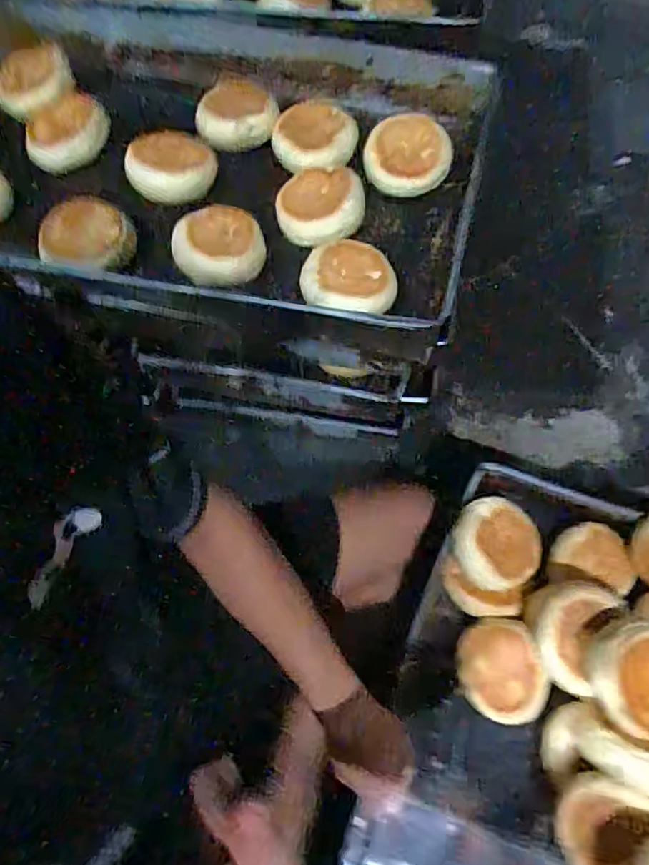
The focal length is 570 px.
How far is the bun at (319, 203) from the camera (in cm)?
61.6
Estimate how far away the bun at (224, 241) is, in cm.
59.3
